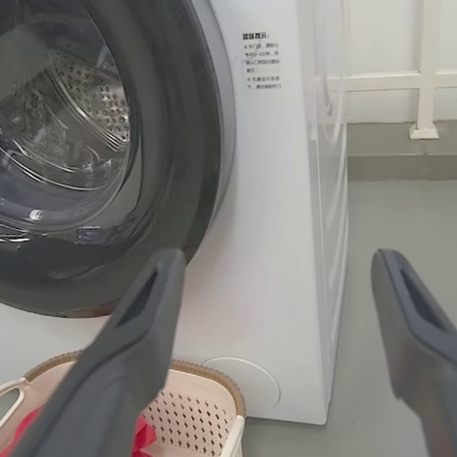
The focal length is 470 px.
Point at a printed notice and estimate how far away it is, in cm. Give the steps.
Location: (260, 49)
Edges: (260, 32), (264, 90)
Apparent span = √((264 - 260)² + (90 - 32)²) = 58 px
Actual span ≈ 4.5 cm
Distance = focal length × actual span / apparent span = 470 × 4.5 / 58 = 36.5 cm
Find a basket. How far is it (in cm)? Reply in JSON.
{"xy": [196, 412], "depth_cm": 52.8}
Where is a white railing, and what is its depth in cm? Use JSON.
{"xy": [428, 78], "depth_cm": 109.4}
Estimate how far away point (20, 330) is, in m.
0.600
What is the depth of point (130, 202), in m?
0.435
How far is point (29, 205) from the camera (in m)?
0.536
